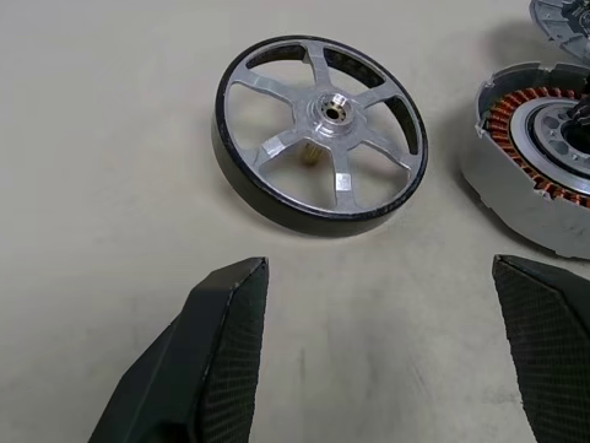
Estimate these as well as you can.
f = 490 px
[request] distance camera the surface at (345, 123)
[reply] The surface at (345, 123) sits about 16.9cm away.
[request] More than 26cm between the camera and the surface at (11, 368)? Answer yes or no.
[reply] no
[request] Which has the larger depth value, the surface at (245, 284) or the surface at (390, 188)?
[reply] The farther one is the surface at (390, 188).
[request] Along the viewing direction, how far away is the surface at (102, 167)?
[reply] It's roughly 17.0cm from the lens.
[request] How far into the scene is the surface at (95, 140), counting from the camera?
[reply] Its depth is about 17.7cm.
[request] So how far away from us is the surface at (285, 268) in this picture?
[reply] Maybe 15.9cm.
